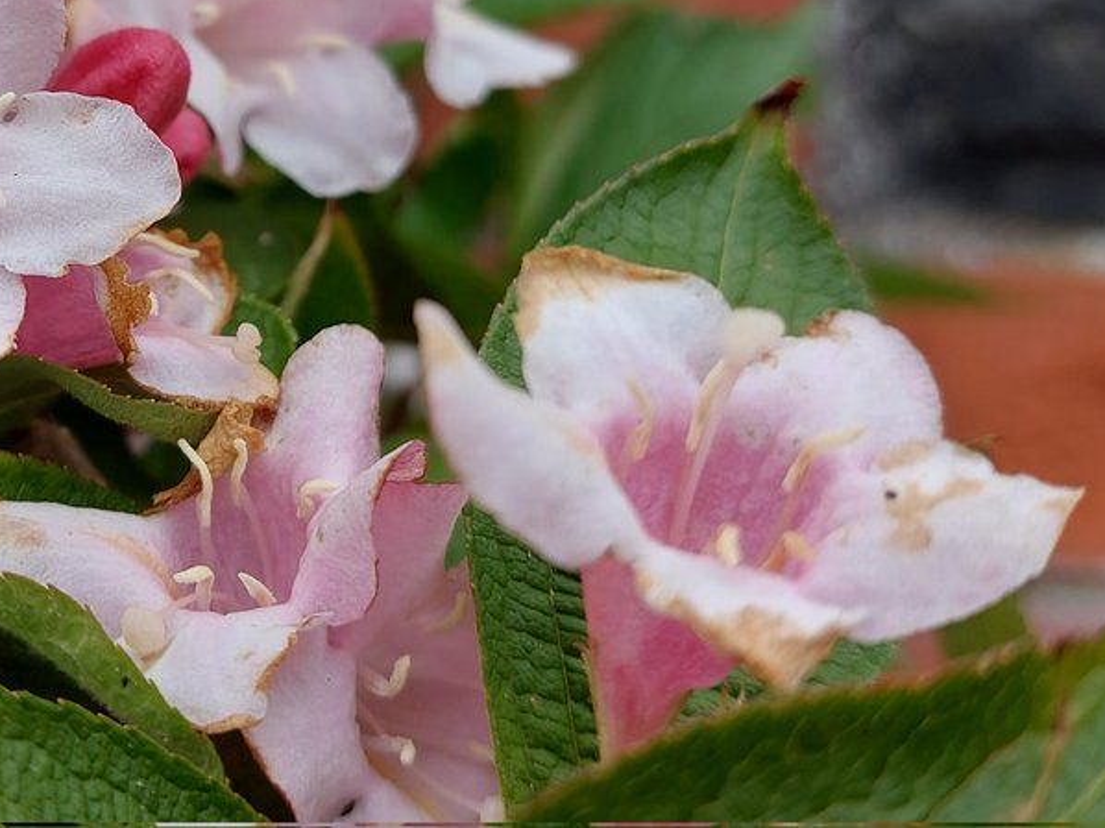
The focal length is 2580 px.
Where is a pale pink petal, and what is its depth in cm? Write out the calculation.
Pixel: (932, 538)
Opposite edges: (799, 577), (1080, 496)
Span in pixels = √((1080 - 799)² + (577 - 496)²) = 292 px
True span ≈ 1.6 cm
Depth = focal length × true span / span in pixels = 2580 × 1.6 / 292 = 14.1 cm
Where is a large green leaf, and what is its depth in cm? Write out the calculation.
Pixel: (701, 239)
Opposite edges: (501, 784), (788, 91)
Span in pixels = √((788 - 501)² + (784 - 91)²) = 750 px
True span ≈ 4.7 cm
Depth = focal length × true span / span in pixels = 2580 × 4.7 / 750 = 16.2 cm
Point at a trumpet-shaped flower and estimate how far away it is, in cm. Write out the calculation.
Pixel: (725, 477)
Opposite edges: (429, 381), (1032, 575)
Span in pixels = √((1032 - 429)² + (575 - 381)²) = 633 px
True span ≈ 3.5 cm
Depth = focal length × true span / span in pixels = 2580 × 3.5 / 633 = 14.3 cm
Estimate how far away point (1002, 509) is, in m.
0.138
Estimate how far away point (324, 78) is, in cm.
19.9
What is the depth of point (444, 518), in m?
0.155
